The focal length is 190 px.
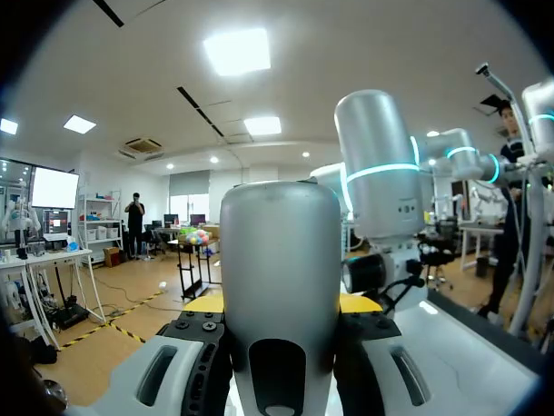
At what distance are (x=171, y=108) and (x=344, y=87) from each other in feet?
8.065

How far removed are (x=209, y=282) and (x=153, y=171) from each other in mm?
4012

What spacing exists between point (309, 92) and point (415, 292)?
8.783 feet

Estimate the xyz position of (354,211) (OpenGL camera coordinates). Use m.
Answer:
(0.094, -0.004, -0.220)

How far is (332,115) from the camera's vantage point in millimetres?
2858

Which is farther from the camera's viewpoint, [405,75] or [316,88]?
[316,88]

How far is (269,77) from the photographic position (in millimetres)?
1925

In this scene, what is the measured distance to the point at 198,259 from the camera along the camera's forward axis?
2664 mm

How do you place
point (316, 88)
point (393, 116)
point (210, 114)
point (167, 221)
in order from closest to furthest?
1. point (393, 116)
2. point (316, 88)
3. point (210, 114)
4. point (167, 221)

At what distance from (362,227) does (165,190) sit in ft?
20.612

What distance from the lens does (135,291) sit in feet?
6.553

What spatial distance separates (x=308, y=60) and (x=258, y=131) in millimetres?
1946

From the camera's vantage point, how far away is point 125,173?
3852 mm

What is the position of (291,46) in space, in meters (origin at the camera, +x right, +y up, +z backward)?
(0.124, 1.603, -1.406)

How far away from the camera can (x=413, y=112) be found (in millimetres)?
2274

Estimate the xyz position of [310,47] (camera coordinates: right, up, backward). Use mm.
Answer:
(305, 1608, -1404)

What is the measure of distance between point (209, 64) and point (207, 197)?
4.044 m

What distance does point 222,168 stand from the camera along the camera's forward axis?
5276 mm

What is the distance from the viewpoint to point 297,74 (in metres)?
1.865

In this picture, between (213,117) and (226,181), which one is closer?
(213,117)

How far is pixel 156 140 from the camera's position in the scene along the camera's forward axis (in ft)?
10.490

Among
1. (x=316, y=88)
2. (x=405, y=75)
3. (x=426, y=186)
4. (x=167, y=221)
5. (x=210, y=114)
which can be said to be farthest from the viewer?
(x=167, y=221)

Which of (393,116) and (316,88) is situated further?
(316,88)
